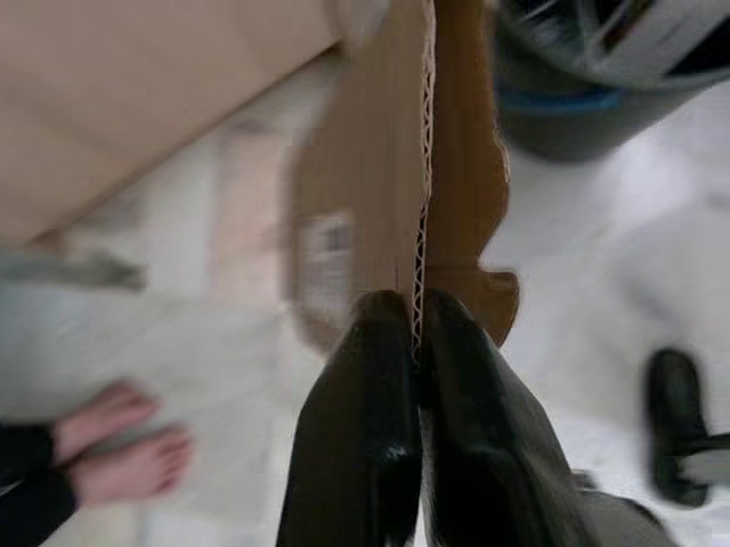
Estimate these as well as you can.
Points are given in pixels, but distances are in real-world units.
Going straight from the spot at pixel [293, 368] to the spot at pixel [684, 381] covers 54 cm.
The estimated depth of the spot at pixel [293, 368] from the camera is 70 cm.
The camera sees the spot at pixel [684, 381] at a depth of 60 cm.
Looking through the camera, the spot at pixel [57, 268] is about 83 cm away.
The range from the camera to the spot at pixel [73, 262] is 82 cm.
